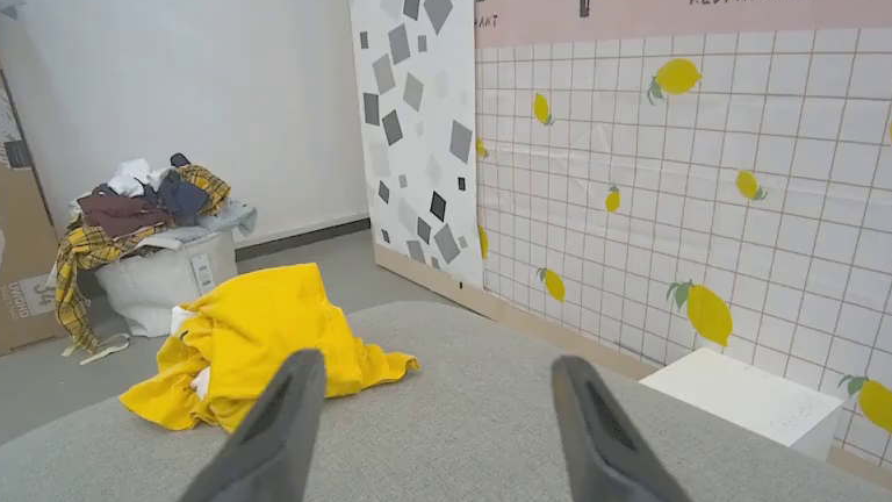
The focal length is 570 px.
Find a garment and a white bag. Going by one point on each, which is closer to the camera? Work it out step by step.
Garment: at (264, 316), depth ≈ 46.2 cm
White bag: at (156, 281), depth ≈ 147.3 cm
Depths: 46.2 < 147.3
Closer: garment
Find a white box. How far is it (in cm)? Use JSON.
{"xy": [781, 409], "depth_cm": 79.3}
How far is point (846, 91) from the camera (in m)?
0.692
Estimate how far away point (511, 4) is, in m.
1.082
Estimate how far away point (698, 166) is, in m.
0.876
